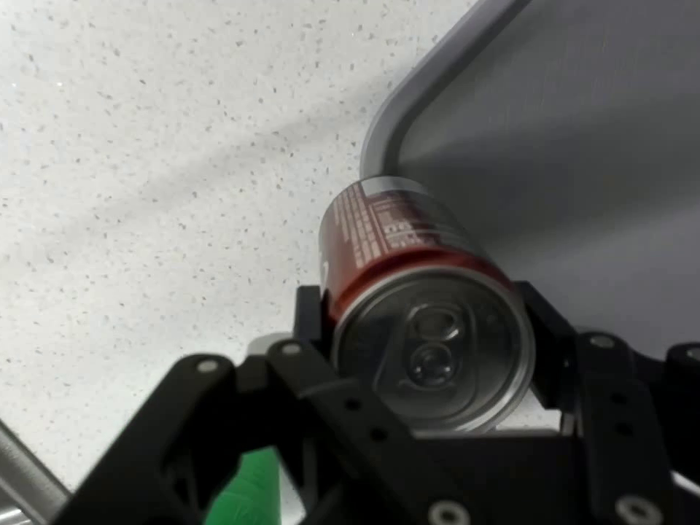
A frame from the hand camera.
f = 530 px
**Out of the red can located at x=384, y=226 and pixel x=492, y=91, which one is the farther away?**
Pixel x=492, y=91 is further away.

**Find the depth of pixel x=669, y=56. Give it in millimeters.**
Estimated at 258 mm.

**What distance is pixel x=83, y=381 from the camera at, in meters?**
Estimated at 0.333 m.

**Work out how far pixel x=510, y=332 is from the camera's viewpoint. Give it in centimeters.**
I'd estimate 14.4 cm.

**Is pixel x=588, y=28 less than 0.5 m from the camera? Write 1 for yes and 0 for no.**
1

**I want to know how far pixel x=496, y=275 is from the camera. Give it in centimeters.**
Approximately 14.2 cm.

